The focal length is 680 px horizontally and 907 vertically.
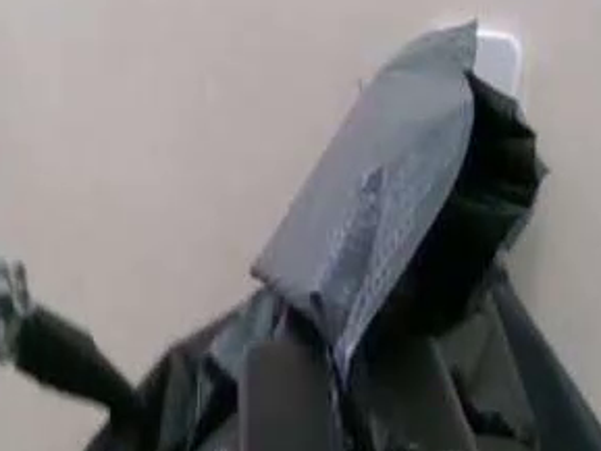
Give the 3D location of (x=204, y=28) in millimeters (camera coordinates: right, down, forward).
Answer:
(-60, -91, 426)

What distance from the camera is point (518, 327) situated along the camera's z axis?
1.106 feet

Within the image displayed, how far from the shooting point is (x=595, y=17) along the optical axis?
355 millimetres

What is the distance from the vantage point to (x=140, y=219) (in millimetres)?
438

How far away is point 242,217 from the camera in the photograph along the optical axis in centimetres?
41.4

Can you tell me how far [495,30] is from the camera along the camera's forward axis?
0.37m

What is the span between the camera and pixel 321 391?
0.11m

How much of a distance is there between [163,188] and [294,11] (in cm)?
11.6

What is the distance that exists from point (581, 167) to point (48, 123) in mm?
335

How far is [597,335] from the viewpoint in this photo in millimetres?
349

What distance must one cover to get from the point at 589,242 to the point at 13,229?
1.211 feet

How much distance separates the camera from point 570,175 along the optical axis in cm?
35.6

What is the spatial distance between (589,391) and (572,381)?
0.047 feet

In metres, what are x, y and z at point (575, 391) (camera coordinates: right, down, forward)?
(0.134, 0.061, 0.336)

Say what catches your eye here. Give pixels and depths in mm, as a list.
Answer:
- garbage bag [381,215]: 113 mm
